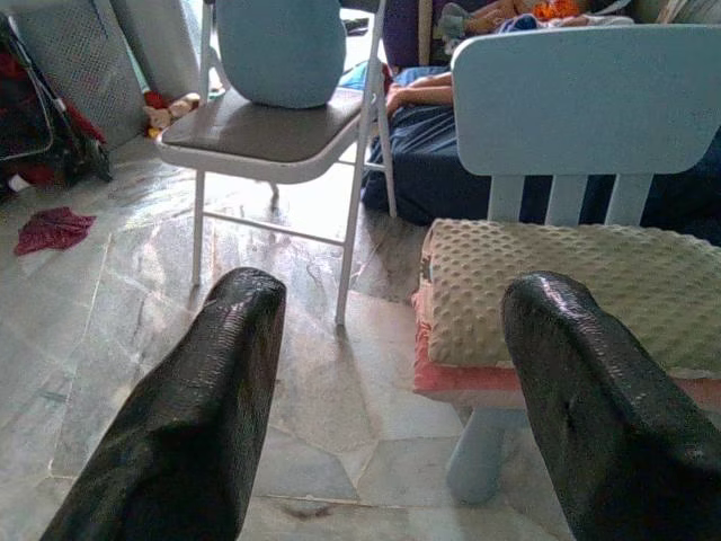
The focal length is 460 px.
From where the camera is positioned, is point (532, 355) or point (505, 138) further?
point (505, 138)

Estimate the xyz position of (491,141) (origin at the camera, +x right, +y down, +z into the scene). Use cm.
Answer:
(17.2, -17.7, 63.7)

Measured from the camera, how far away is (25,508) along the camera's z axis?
81.7 cm

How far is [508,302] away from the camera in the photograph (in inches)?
4.09

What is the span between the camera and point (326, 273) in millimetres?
1184

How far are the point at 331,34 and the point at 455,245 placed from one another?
517 millimetres

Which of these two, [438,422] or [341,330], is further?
[341,330]

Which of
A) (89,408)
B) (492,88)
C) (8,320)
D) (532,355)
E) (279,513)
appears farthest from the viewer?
(8,320)

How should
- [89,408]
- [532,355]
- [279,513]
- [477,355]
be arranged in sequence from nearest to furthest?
[532,355] → [477,355] → [279,513] → [89,408]

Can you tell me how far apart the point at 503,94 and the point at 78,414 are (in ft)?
3.261

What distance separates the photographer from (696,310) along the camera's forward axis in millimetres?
526

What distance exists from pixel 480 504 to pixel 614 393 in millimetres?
828

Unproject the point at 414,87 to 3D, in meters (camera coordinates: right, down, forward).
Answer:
(0.133, -0.519, 1.311)

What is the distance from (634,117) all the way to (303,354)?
74.6 cm

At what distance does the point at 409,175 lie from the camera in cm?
116.3

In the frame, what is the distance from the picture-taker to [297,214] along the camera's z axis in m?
1.361

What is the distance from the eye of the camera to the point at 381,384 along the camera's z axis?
3.115ft

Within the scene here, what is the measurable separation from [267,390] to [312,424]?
2.819ft

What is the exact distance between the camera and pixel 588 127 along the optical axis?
620 millimetres

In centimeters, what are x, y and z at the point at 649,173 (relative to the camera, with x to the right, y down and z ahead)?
(40.2, -13.8, 65.5)

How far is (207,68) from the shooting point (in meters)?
1.049

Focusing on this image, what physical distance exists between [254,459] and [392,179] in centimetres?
113.4

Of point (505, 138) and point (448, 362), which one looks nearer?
point (448, 362)
